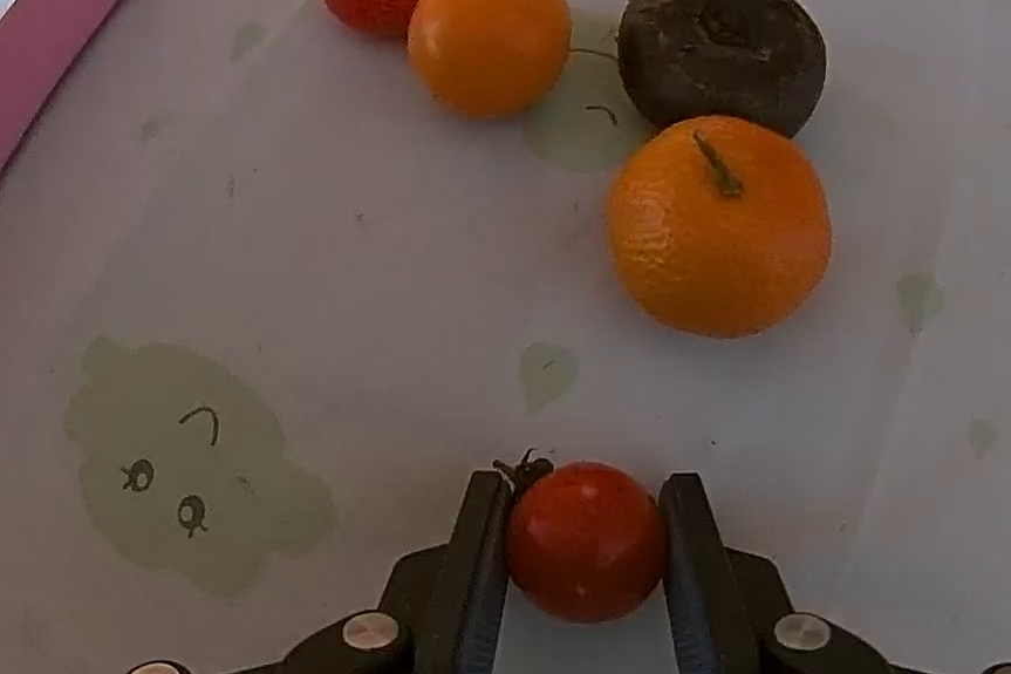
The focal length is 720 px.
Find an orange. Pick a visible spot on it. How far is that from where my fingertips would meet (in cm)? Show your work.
Where the fingertips would meet: pixel (590, 502), depth ≈ 12.9 cm
Orange: pixel (718, 227), depth ≈ 11.3 cm
Forward = object depth − fingertip depth = 11.3 − 12.9 = -1.6 cm
Right of the fingertips ≈ 2.0 cm
Down from the fingertips ≈ -4.9 cm
Straight-line distance = √(forward² + right² + down²) = √((-1.6)² + 2.0² + (-4.9)²) = 5.5 cm
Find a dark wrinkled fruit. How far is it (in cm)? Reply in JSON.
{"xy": [705, 36], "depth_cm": 13.9}
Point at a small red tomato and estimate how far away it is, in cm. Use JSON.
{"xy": [582, 529], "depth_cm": 10.7}
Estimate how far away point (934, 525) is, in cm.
12.3
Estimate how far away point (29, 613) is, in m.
0.111
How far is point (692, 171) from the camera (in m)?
0.115
